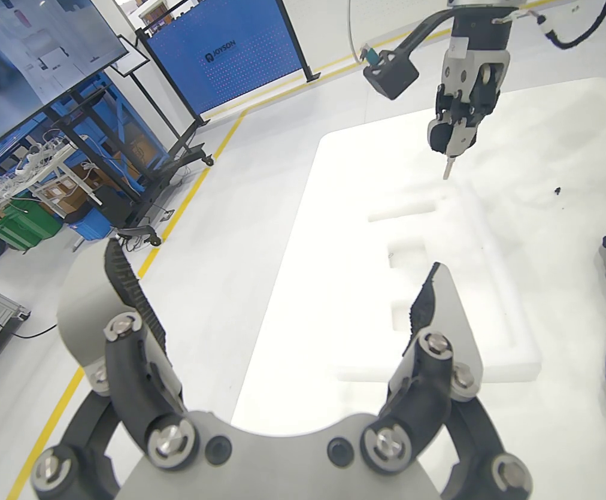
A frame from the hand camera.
For this photo, is the white foam tray at <466, 272> or the spot at <259, 93> closer to the camera? Format: JSON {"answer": "white foam tray at <466, 272>"}
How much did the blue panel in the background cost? I can't tell from the image.
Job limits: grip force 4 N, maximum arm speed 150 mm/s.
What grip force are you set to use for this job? 4 N
State how much farther from the camera the spot at <151, 221> is than the point at <448, 168>. Give it in centimetres. Format: JSON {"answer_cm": 194}
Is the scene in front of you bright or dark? Bright
Please tell me the depth of the spot at <9, 468> as seen from the camera. Give it in centimetres. Format: JSON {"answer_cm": 121}
distance camera the spot at <145, 157>
Give it in centimetres. Format: JSON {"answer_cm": 283}
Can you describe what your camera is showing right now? My open gripper is over a white surface holding a white foam piece with recesses, with another robot arm opposite and a blue panel, a screen and yellow floor lines in the background.
